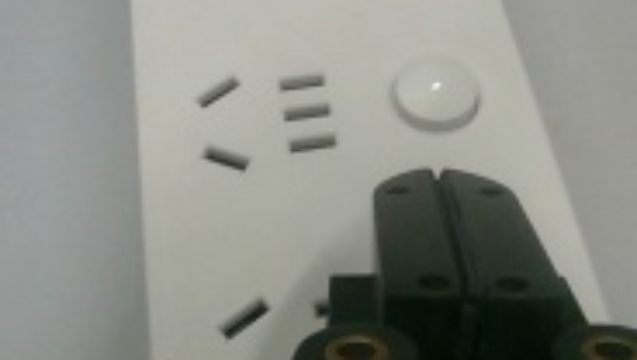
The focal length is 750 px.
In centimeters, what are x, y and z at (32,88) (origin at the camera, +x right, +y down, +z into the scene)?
(-6.3, -2.0, 17.8)

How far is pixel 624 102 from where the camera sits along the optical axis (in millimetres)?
166

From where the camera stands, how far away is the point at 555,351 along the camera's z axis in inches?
2.91

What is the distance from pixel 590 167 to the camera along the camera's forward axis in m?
0.16

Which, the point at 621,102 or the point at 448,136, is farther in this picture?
the point at 621,102

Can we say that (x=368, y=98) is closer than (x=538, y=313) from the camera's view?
No

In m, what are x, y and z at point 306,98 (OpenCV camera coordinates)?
(-0.002, -0.014, 0.133)

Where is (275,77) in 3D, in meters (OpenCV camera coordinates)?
(-0.007, -0.017, 0.136)

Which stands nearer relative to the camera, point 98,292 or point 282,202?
point 282,202

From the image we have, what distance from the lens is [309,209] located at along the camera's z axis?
0.397 feet

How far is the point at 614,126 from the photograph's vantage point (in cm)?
16.2

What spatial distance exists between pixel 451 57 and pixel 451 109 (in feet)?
0.04

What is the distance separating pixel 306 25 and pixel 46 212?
0.07 meters

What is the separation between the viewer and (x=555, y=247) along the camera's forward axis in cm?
10.3

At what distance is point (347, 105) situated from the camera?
0.432 ft

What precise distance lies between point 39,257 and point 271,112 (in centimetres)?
5.9

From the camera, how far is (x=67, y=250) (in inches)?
6.10

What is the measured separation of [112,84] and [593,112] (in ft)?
0.35

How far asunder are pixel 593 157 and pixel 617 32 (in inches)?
1.44

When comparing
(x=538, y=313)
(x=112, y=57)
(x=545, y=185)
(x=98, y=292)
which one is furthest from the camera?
(x=112, y=57)

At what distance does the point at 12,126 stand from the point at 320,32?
0.249 feet

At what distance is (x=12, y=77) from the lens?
18.0 cm

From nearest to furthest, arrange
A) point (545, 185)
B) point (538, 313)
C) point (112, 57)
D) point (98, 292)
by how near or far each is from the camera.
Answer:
1. point (538, 313)
2. point (545, 185)
3. point (98, 292)
4. point (112, 57)
